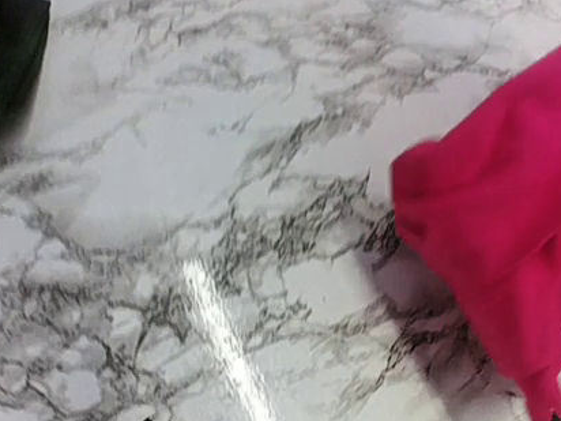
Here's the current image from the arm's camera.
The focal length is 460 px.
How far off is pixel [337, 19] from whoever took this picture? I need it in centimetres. The camera depth at pixel [337, 19] is 38.2 centimeters.
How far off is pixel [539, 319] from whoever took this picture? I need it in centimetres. The camera depth at pixel [539, 319] is 18.3 centimeters.
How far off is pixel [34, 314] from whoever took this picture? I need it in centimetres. The camera depth at pixel [34, 314] is 22.8 centimeters.
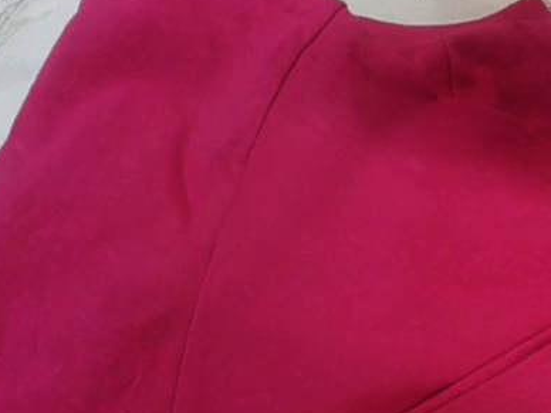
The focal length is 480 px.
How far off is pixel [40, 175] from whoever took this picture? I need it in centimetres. The camera depth at pixel [40, 175] is 13.4 centimeters.
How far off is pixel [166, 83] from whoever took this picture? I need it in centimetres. The camera depth at pixel [166, 83] is 14.5 centimeters.
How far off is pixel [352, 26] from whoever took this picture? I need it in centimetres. The camera depth at pixel [352, 26] is 14.7 centimeters.
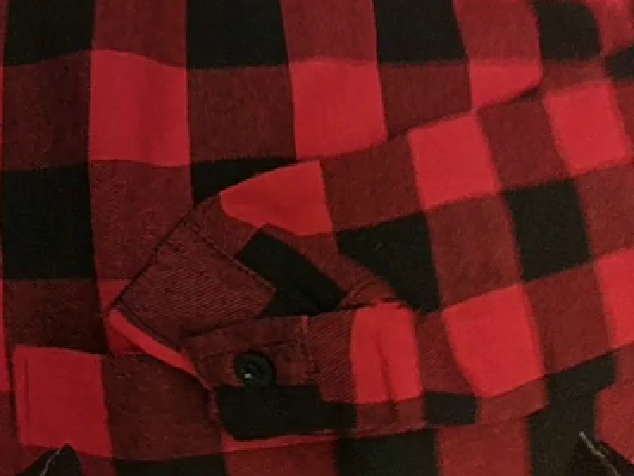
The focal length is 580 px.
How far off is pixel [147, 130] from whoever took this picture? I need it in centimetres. The camera depth at pixel [147, 130] is 19.6 centimeters.
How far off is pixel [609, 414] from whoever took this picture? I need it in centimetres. The camera depth at pixel [609, 414] is 22.3 centimeters.
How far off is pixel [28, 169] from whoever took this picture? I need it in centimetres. The camera depth at pixel [28, 169] is 18.5 centimeters.
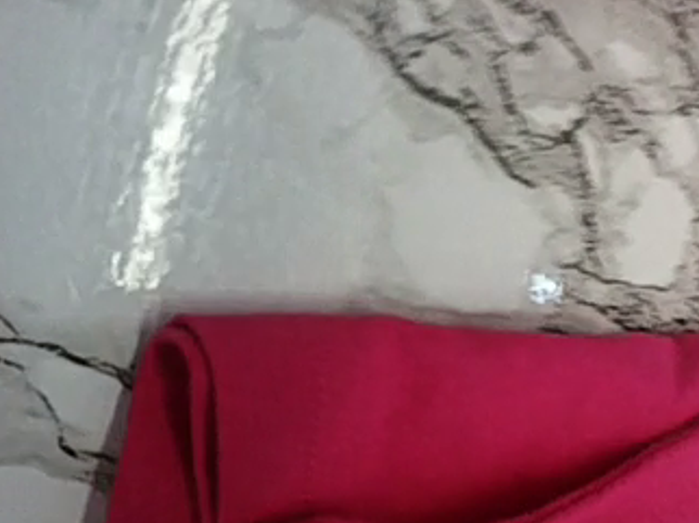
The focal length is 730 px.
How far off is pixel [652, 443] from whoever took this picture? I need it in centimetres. The camera depth at pixel [652, 443] is 14.3 centimeters.
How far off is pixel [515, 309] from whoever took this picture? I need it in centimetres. The camera depth at pixel [515, 309] is 12.0 centimeters.
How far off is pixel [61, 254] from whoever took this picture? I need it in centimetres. The camera depth at pixel [61, 254] is 8.6 centimeters.
